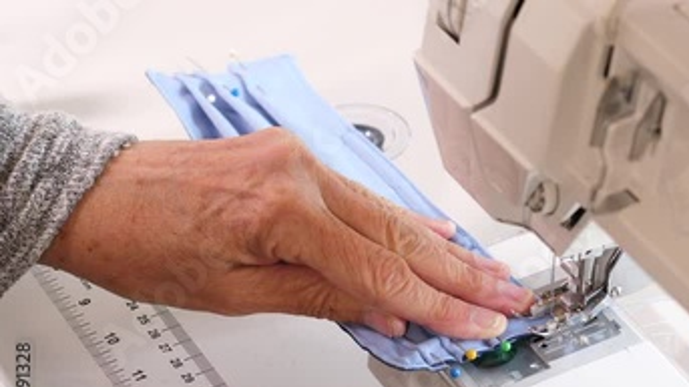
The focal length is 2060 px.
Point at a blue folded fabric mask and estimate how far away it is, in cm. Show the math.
Position in the image: (340, 153)
Edges: (227, 69), (481, 349)
Apparent size = √((481 − 227)² + (349 − 69)²) = 378 px
Actual size ≈ 19.3 cm
Depth = focal length × actual size ÷ apparent size = 2060 × 19.3 ÷ 378 = 105.2 cm
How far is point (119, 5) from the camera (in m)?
1.282
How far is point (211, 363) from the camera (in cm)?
106.3
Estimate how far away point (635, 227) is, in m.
0.791
